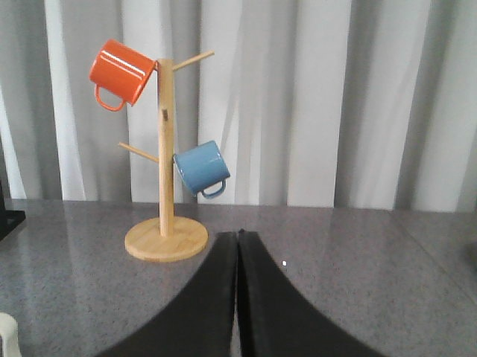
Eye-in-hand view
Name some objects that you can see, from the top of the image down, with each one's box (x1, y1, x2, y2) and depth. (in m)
white curtain: [0, 0, 477, 211]; 0.697 m
orange mug: [89, 39, 157, 112]; 0.489 m
wooden mug rack: [119, 51, 214, 262]; 0.595 m
blue mug: [174, 141, 230, 199]; 0.547 m

